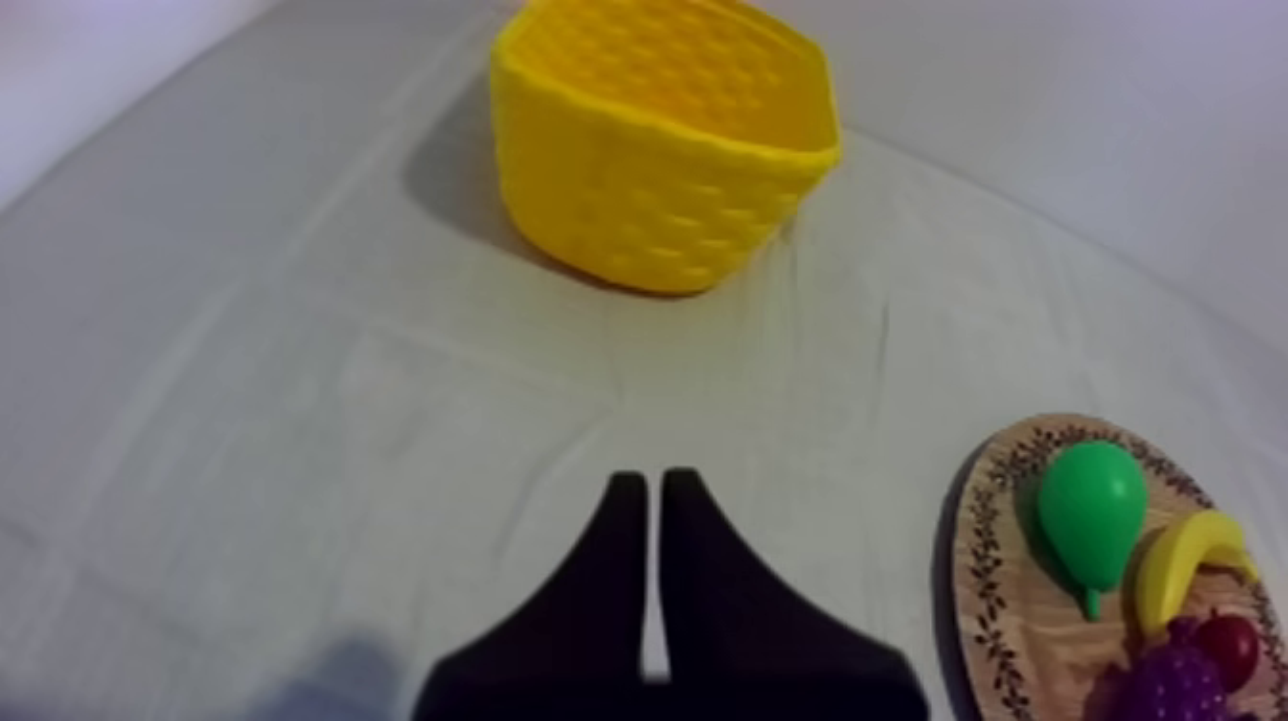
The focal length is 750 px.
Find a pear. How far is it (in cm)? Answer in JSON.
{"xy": [1091, 511], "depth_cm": 35.2}
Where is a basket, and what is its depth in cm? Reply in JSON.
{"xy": [664, 137], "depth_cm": 34.0}
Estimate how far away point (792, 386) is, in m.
0.425
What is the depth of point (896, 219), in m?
0.596
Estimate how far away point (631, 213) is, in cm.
38.3
